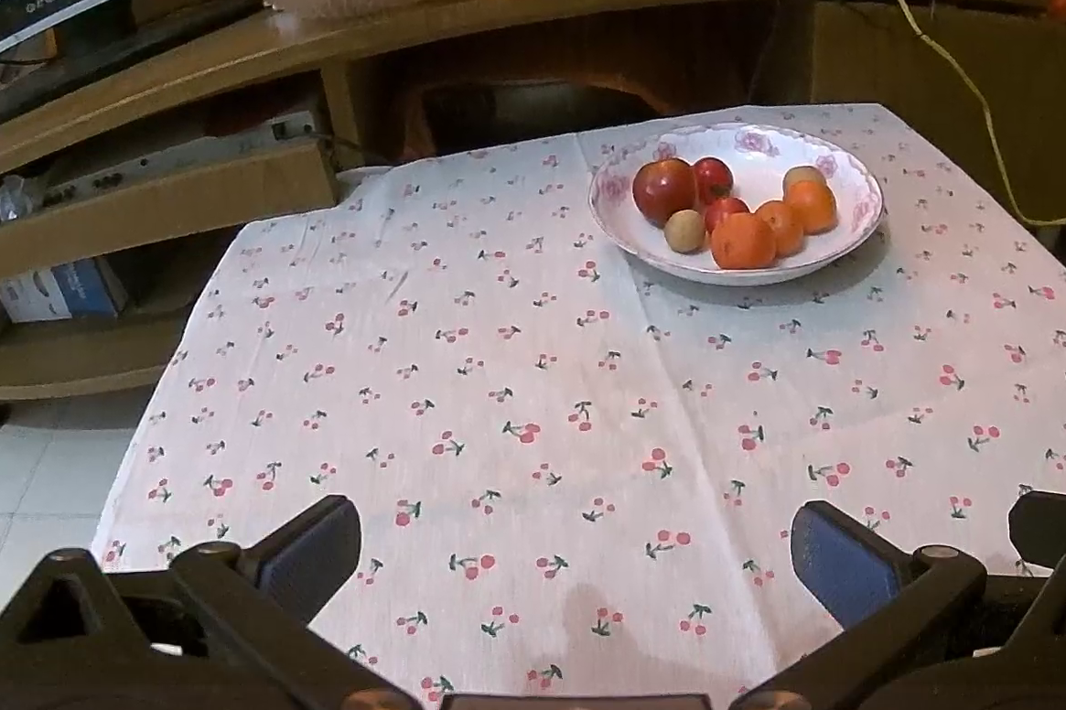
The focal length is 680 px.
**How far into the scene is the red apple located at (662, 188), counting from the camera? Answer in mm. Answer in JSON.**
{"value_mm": 406}

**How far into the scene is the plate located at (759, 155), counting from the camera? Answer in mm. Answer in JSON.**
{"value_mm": 463}

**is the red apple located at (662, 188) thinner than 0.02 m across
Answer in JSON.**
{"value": false}

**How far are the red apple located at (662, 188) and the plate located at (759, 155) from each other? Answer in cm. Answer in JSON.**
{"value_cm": 10.6}

